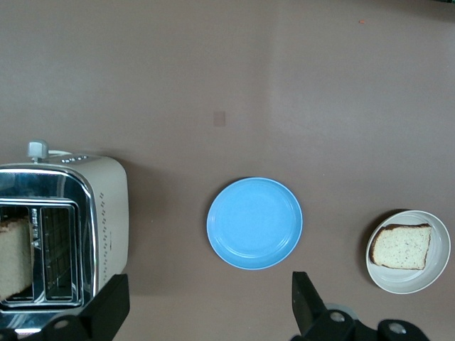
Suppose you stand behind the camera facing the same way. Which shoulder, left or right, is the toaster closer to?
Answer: Left
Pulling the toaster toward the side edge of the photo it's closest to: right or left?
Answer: Left
